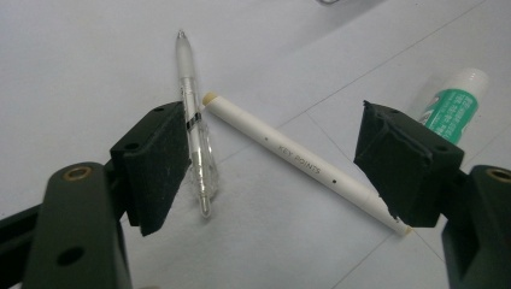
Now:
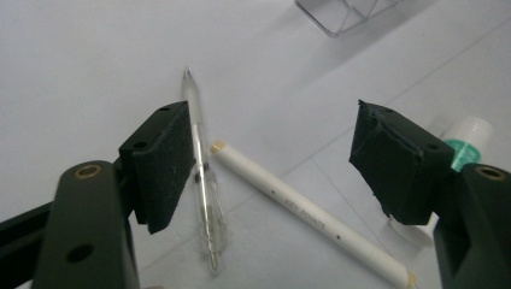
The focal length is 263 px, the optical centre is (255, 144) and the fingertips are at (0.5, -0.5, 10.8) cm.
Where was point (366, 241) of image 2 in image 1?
[363, 186]
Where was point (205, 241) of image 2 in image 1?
[195, 185]
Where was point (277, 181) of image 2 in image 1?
[273, 131]
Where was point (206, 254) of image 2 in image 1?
[197, 199]
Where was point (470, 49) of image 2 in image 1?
[463, 17]
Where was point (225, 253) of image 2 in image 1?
[217, 200]
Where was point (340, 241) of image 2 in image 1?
[336, 185]
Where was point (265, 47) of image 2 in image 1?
[259, 13]
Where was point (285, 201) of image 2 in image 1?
[279, 148]
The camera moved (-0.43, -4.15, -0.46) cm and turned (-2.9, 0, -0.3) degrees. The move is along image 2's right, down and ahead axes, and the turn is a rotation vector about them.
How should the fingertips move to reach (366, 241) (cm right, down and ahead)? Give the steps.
Same point in image 1: (363, 186)
Lens distortion: small
With the camera's turn undone = (363, 186) rotated by (2.9, 0, 0.3) degrees = (362, 173)
Parallax in y = 173 - 241 = -68 px
Pixels from centre = 173 - 144 = 29 px
Depth = (focal length · move down - pixels from centre · move ahead) / parallax = (263 · (-4.15) - 29 · (-0.46)) / (-68) = (-1091.45 - (-13.34)) / (-68) = -1078.11 / (-68) = 15.9 cm
Right of the camera = (x - centre x) · depth / focal length = (366 - 255) · 15.9 / 263 = 6.7 cm
Down from the camera = (y - centre y) · depth / focal length = (241 - 144) · 15.9 / 263 = 5.9 cm
Offset = (right, down, depth) - fingertips = (6.7, 5.9, 15.9) - (0.5, -0.5, 10.8) = (6.2, 6.4, 5.1) cm
Is that point where the fingertips would close? no
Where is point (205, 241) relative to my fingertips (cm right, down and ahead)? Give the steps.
Same point in image 1: (195, 185)
Lens distortion: small
With the camera's turn undone = (195, 185) rotated by (2.9, 0, 0.3) degrees = (195, 171)
Parallax in y = 171 - 241 = -70 px
Pixels from centre = 171 - 144 = 27 px
Depth = (focal length · move down - pixels from centre · move ahead) / parallax = (263 · (-4.15) - 27 · (-0.46)) / (-70) = (-1091.45 - (-12.42)) / (-70) = -1079.03 / (-70) = 15.4 cm
Right of the camera = (x - centre x) · depth / focal length = (205 - 255) · 15.4 / 263 = -2.9 cm
Down from the camera = (y - centre y) · depth / focal length = (241 - 144) · 15.4 / 263 = 5.7 cm
Offset = (right, down, depth) - fingertips = (-2.9, 5.7, 15.4) - (0.5, -0.5, 10.8) = (-3.4, 6.2, 4.6) cm
Is that point where the fingertips would close? no
